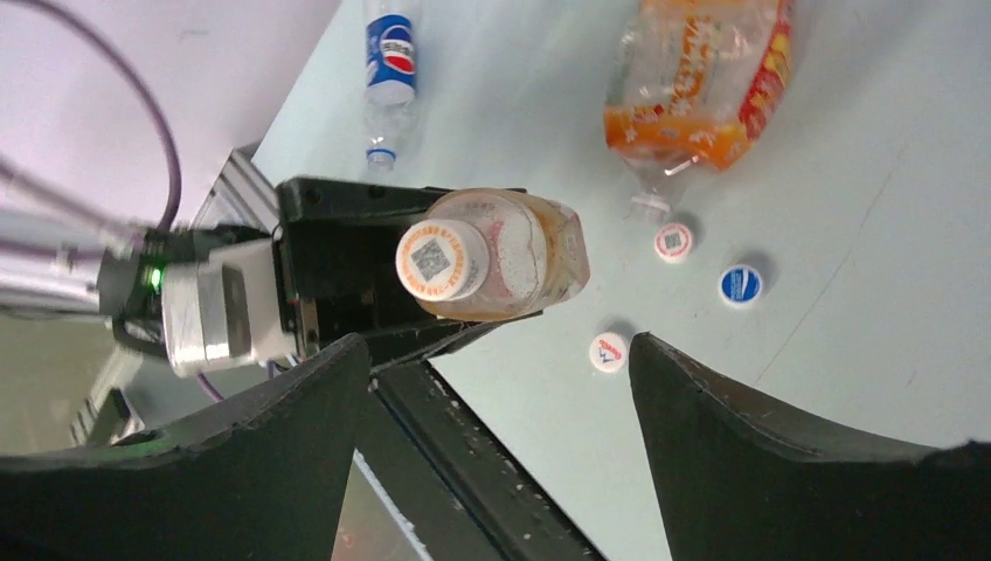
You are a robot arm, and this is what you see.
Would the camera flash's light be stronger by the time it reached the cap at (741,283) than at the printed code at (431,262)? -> no
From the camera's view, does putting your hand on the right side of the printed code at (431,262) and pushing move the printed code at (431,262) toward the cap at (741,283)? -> no
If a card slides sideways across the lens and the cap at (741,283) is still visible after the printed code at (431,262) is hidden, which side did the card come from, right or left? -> left
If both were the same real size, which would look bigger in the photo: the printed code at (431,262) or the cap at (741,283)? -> the printed code
